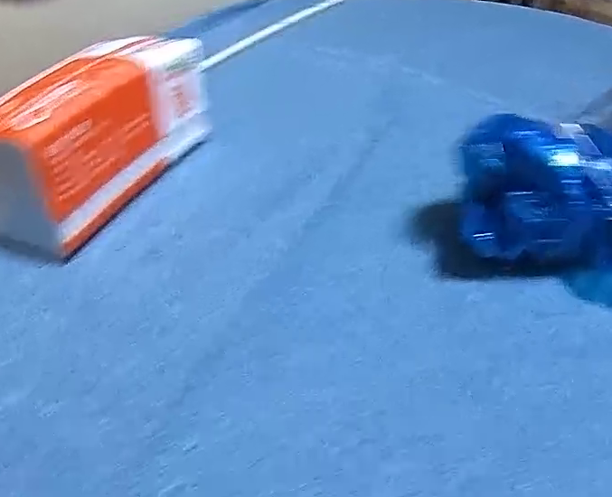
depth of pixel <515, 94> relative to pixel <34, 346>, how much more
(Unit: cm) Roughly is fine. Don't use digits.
Eighteen centimetres
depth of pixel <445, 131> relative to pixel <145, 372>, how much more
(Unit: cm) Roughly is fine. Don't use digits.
Fourteen centimetres
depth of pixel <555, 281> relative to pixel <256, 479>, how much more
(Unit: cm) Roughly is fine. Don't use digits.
Six centimetres
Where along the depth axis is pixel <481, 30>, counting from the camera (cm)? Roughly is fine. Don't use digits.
Fifty-five centimetres
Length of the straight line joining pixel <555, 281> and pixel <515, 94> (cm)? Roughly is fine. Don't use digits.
Twenty-two centimetres
